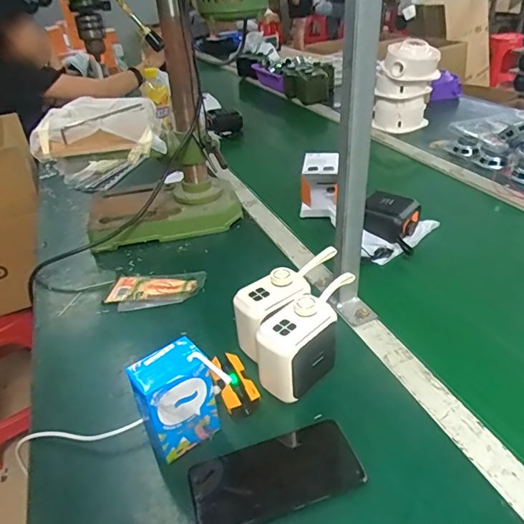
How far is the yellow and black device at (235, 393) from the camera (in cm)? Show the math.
Endpoints: (215, 355), (245, 415)
True size: about 7.6 cm
Size in pixels = sqrt((245 - 215)^2 + (415 - 355)^2) = 67 px
Focal length: about 450 px
Distance from the camera = focal length * true size / size in pixels = 450 * 7.6 / 67 = 51.0 cm
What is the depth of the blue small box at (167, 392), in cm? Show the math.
Endpoints: (159, 349), (195, 445)
True size: about 10.1 cm
Size in pixels = sqrt((195 - 159)^2 + (445 - 349)^2) = 103 px
Distance from the camera = focal length * true size / size in pixels = 450 * 10.1 / 103 = 44.1 cm
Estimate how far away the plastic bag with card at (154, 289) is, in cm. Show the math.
Endpoints: (108, 293), (202, 288)
True size: about 14.4 cm
Size in pixels = sqrt((202 - 108)^2 + (293 - 288)^2) = 94 px
Distance from the camera = focal length * true size / size in pixels = 450 * 14.4 / 94 = 68.9 cm
